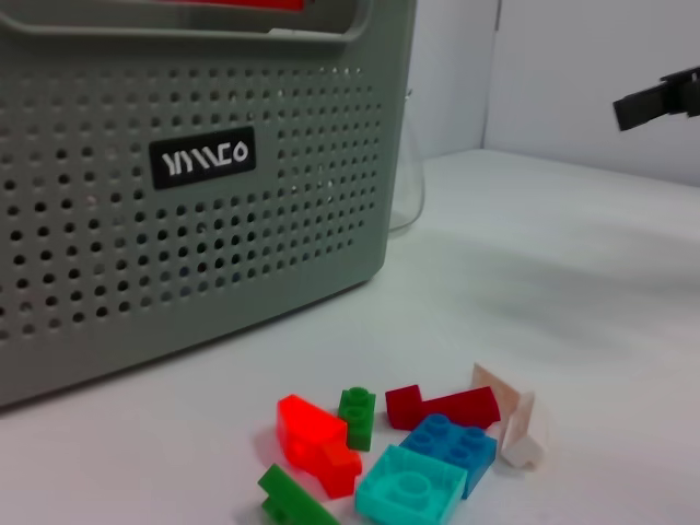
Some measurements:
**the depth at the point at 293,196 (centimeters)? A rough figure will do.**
Around 36 centimeters

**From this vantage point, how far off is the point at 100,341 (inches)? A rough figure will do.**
Around 12 inches

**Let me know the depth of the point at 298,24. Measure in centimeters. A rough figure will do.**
Around 50 centimeters

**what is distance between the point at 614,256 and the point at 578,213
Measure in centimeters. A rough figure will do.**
Around 13 centimeters

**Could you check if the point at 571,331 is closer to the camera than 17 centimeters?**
No

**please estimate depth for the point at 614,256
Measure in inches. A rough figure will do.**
Around 21 inches

